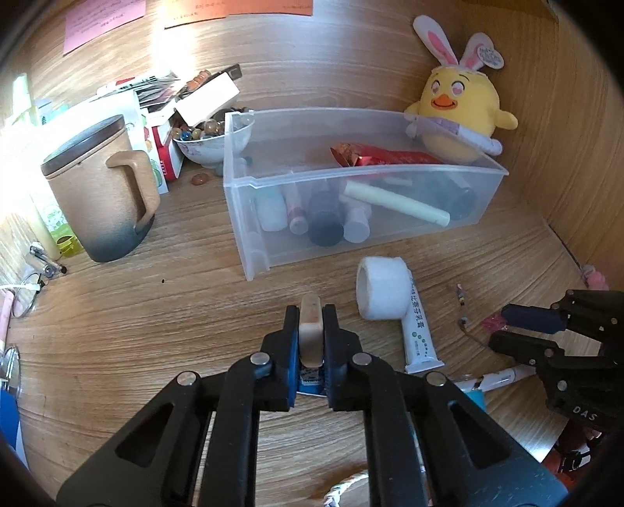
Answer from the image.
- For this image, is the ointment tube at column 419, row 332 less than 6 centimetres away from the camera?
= no
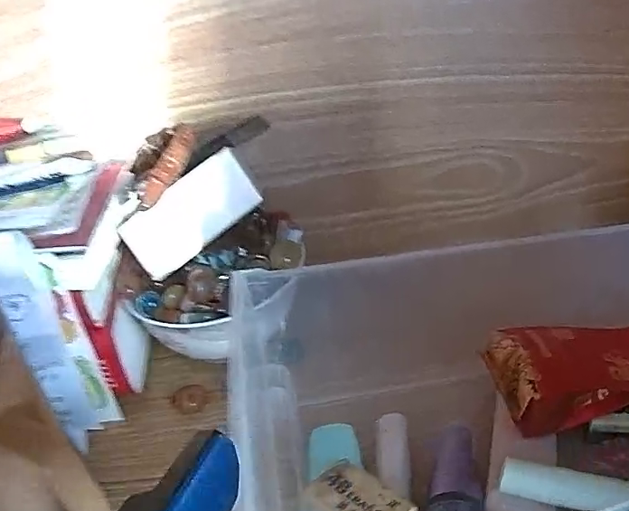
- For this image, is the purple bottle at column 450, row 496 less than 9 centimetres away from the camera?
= no
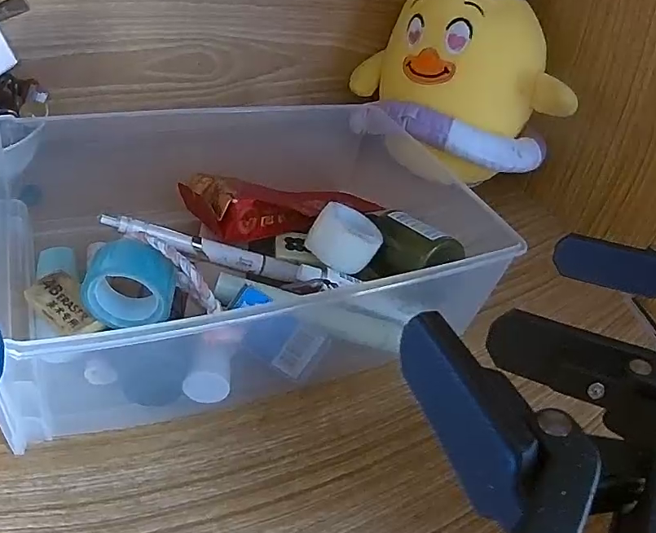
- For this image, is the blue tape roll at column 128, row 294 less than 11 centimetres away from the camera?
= no
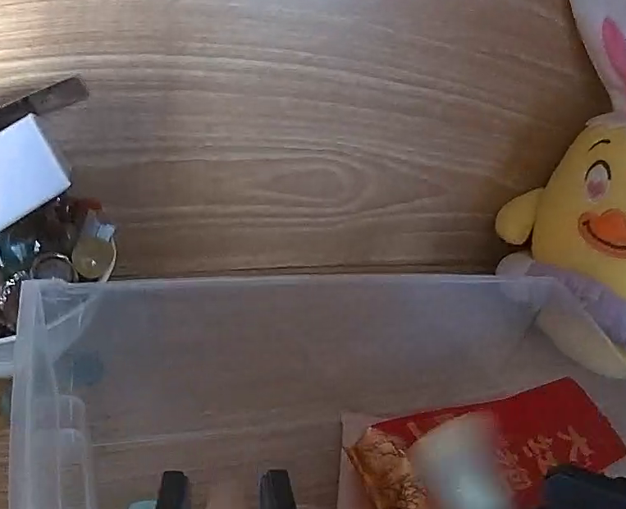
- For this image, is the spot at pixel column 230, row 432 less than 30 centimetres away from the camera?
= yes
